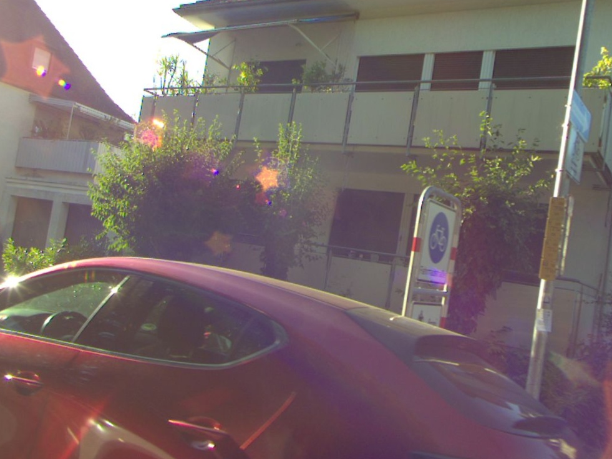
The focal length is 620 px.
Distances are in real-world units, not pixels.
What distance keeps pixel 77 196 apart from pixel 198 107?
7272 millimetres

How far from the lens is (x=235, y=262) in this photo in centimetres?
1151

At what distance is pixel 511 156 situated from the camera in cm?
868

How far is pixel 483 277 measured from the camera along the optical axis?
8.10m

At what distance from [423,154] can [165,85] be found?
665cm

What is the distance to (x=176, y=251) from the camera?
34.8 feet

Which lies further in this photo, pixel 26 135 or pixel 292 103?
pixel 26 135

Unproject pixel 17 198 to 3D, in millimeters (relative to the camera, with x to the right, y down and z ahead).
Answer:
(-9079, -926, 19754)

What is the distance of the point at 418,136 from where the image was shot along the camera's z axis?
32.0 ft

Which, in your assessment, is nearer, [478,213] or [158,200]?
[478,213]

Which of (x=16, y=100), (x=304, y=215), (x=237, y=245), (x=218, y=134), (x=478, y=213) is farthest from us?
(x=16, y=100)

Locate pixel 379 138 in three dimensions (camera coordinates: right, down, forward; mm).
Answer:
(1218, -1445, 10133)

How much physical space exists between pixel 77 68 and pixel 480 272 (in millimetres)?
27331

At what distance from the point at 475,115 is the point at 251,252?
4629mm

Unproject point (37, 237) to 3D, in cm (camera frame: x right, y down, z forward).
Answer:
(-828, 25, 1925)

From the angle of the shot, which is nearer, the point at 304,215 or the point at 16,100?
the point at 304,215

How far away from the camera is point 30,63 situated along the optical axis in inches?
1090

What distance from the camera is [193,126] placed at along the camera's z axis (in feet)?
40.7

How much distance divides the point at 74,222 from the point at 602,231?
47.2ft

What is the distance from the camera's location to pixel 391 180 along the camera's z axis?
40.4 ft

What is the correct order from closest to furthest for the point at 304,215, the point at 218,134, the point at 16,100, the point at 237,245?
the point at 304,215 < the point at 218,134 < the point at 237,245 < the point at 16,100

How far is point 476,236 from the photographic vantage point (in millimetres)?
7935

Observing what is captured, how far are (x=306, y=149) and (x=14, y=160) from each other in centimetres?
2030
